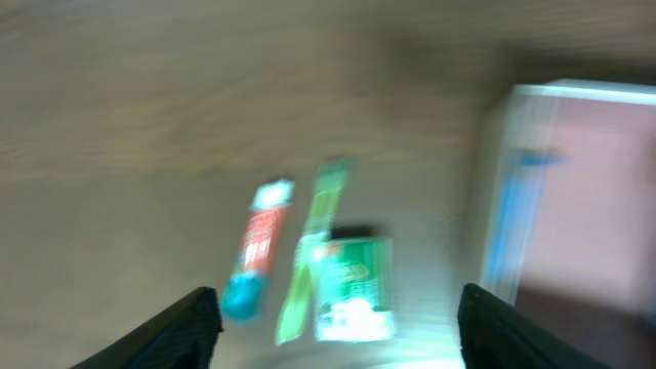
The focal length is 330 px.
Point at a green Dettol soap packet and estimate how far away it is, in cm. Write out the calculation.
Location: (354, 318)
Edge pixels: (352, 228), (355, 341)
Size in pixels = √((355 - 352)² + (341 - 228)²) = 113 px
Actual size ≈ 10.0 cm
Depth = focal length · actual size / size in pixels = 330 · 10.0 / 113 = 29.2 cm
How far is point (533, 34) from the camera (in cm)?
28.7
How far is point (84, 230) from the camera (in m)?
0.40
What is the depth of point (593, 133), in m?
0.28
